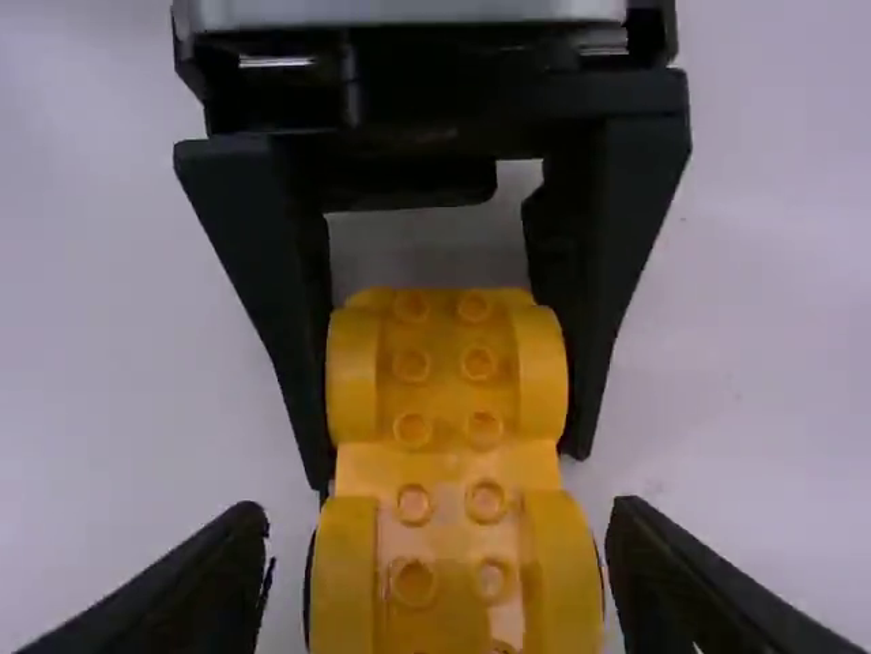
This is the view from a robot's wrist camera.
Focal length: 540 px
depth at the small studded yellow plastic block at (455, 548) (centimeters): 11
